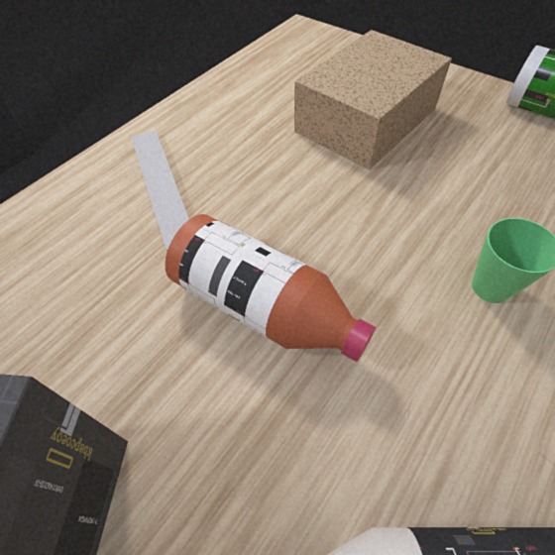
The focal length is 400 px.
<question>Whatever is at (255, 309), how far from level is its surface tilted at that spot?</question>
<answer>Roughly 58°.</answer>
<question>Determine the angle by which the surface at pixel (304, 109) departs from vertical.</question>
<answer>Roughly 0°.</answer>
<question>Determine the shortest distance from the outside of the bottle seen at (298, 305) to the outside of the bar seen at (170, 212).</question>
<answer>Roughly 21 mm.</answer>
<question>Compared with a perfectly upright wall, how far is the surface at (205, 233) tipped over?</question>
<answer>Roughly 87°.</answer>
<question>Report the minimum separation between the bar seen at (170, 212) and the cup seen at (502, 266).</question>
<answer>Roughly 254 mm.</answer>
